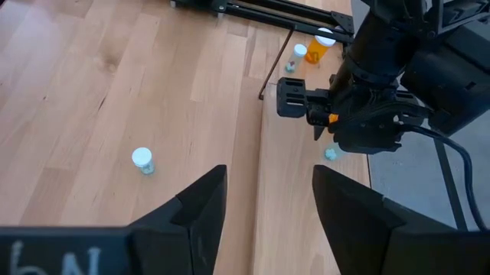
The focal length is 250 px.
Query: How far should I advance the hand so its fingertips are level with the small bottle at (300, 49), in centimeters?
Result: 43.3 centimeters.
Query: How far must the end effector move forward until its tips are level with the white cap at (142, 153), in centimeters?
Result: 22.2 centimeters.
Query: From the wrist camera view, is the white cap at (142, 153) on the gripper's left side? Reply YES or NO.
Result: YES.
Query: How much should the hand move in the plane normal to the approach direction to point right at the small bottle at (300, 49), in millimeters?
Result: Right 102 millimeters, up 42 millimeters.
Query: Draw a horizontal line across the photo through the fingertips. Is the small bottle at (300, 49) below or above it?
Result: Above.
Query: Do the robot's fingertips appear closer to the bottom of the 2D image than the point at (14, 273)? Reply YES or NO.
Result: NO.
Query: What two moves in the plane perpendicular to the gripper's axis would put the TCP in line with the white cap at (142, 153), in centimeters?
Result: Left 15.7 centimeters, down 9.3 centimeters.
